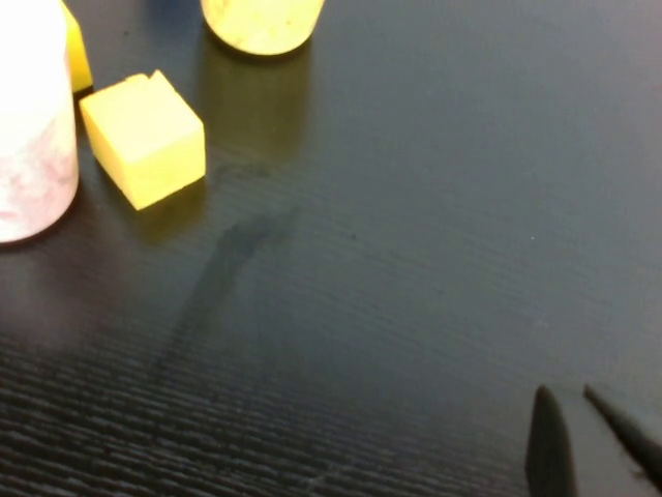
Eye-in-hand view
**Tell me if the yellow cube at (146, 135) would slide into a 3 centimeters opening without touching the sides.
A) Yes
B) No**
B) No

**So how far away from us is the yellow cube at (146, 135) in this picture?
A) 37.0 centimeters
B) 52.1 centimeters
C) 26.2 centimeters
D) 18.6 centimeters**
C) 26.2 centimeters

